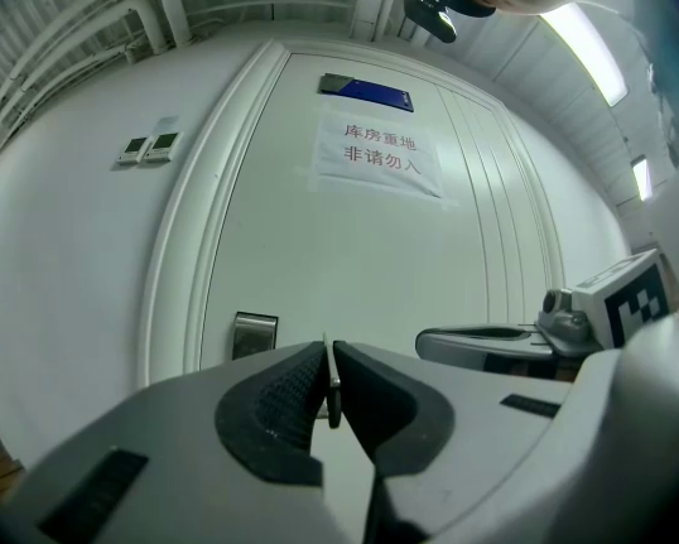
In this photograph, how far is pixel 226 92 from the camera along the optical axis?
12.62 inches

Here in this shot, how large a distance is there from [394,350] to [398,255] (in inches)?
6.77

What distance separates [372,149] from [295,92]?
0.943ft

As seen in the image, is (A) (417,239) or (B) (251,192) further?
(A) (417,239)

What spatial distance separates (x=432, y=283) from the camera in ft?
1.175

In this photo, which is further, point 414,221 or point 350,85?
point 350,85

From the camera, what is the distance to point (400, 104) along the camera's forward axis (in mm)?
433

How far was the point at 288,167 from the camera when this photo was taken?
0.344m

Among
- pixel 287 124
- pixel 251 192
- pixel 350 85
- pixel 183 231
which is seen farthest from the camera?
pixel 350 85

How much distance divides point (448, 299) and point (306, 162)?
0.405 meters

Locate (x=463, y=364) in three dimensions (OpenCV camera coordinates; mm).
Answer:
(96, 73, 130)

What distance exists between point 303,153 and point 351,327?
1.186 feet

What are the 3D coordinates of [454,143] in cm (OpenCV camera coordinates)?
(35.2, -37.1, 44.8)

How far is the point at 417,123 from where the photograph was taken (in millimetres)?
432

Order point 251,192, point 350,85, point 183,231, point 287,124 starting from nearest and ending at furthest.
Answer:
point 183,231 → point 251,192 → point 287,124 → point 350,85

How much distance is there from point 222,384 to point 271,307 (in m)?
0.251

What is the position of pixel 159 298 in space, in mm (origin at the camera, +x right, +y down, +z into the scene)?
(-298, 53, 243)

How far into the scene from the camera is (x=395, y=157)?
1.283ft

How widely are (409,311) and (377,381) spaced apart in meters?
0.291

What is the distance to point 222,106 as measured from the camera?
309 mm

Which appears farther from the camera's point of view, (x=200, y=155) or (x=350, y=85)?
(x=350, y=85)

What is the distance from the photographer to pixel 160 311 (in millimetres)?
242

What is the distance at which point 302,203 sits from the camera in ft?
1.108
